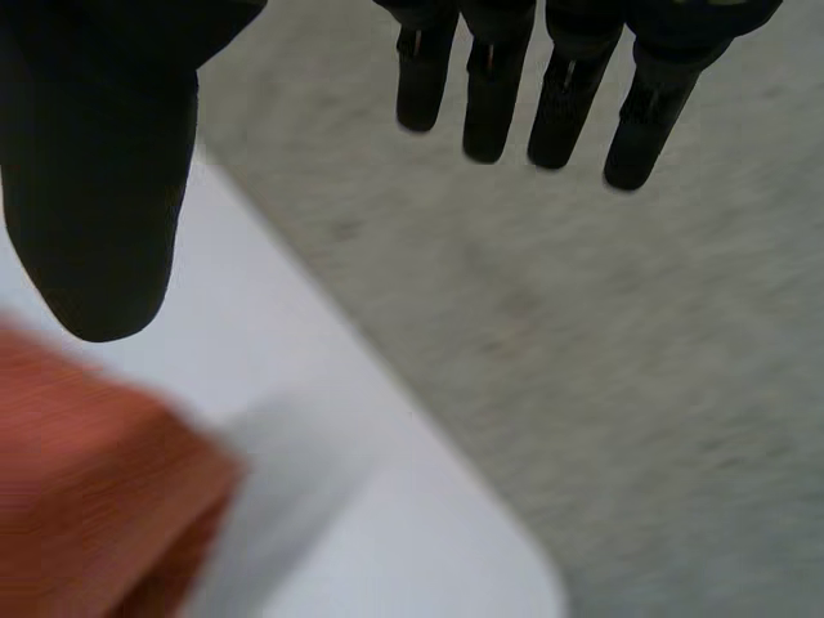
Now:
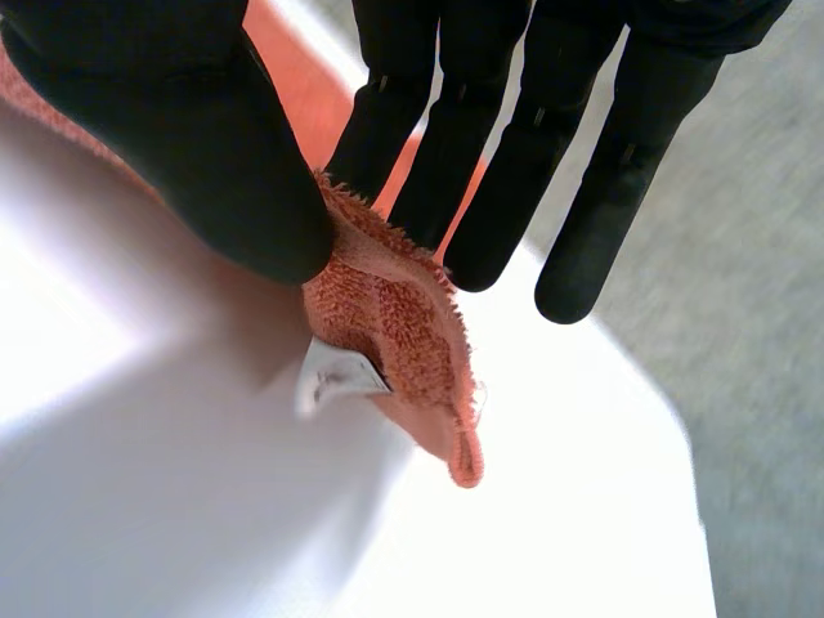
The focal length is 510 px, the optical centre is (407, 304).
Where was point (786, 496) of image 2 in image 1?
out of view
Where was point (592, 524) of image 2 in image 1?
out of view
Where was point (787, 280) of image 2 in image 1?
[643, 431]
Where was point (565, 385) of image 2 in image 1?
[417, 561]
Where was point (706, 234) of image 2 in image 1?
[568, 385]
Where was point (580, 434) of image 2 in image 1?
out of view
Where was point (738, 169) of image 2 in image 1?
[592, 325]
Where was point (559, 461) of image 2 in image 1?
out of view
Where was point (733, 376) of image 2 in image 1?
[604, 526]
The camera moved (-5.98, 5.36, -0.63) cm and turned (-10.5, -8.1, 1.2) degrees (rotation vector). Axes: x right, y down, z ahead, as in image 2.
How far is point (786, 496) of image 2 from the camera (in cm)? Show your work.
In image 1: out of view, so can't triangulate
Depth ≈ 54.4 cm
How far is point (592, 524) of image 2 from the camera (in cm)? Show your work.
In image 1: out of view, so can't triangulate
Depth ≈ 30.1 cm
